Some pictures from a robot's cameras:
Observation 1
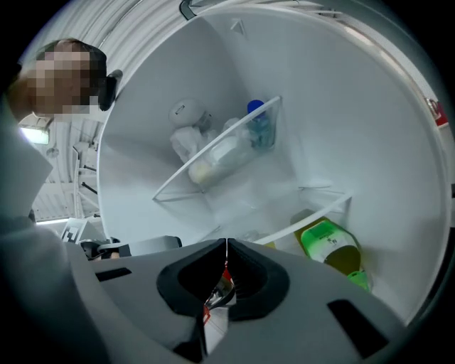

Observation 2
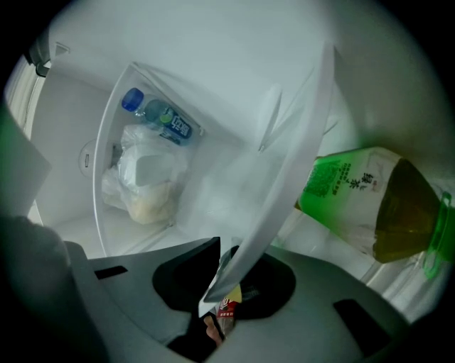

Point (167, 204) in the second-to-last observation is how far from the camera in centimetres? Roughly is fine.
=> 33 cm, roughly.
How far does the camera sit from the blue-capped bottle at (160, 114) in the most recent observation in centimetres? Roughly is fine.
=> 17 cm, roughly.
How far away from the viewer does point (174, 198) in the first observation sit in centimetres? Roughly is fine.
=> 36 cm from the camera.
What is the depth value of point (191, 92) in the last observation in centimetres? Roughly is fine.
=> It's roughly 14 cm from the lens.
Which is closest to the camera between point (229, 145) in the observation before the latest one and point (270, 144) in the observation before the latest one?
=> That would be point (229, 145) in the observation before the latest one.
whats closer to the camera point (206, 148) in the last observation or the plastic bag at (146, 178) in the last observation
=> The plastic bag at (146, 178) in the last observation is nearer the lens.
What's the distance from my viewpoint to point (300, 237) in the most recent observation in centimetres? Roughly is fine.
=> 26 cm.
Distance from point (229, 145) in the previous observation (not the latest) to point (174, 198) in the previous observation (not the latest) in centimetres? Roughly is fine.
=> They're about 26 cm apart.
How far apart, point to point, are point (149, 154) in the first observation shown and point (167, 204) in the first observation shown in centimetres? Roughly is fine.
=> 21 cm or so.
